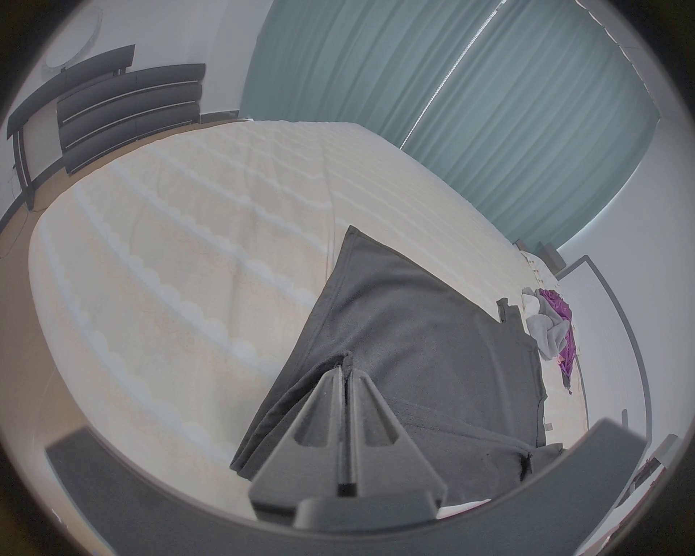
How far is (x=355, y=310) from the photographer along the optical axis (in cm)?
19.5

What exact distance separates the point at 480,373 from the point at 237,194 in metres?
0.444

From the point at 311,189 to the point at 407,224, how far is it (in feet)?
0.699

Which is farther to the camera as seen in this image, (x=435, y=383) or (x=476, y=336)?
(x=476, y=336)

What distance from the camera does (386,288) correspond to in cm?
23.2

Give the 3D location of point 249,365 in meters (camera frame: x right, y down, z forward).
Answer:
(-0.079, 0.071, 0.133)

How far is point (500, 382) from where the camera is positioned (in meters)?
0.238

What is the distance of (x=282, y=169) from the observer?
1.013 feet

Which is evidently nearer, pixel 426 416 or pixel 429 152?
pixel 426 416

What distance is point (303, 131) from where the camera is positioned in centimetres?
49.1

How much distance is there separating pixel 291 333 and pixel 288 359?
0.083ft

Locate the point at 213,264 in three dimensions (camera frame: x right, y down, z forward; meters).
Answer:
(-0.133, -0.013, 0.161)

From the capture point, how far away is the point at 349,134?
69.7 centimetres

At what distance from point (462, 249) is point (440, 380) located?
0.393 meters

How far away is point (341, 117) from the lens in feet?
3.949

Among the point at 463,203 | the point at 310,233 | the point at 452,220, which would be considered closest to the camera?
the point at 310,233

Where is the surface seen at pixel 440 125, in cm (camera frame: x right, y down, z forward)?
(66.3, -108.2, 101.3)

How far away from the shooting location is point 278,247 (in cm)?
20.9

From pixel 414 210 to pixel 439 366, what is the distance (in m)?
0.379

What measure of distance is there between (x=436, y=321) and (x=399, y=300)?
0.070 metres

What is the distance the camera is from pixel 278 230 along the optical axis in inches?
8.79

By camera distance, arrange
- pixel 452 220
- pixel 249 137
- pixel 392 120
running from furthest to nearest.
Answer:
pixel 392 120, pixel 452 220, pixel 249 137

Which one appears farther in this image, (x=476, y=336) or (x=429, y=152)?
(x=429, y=152)
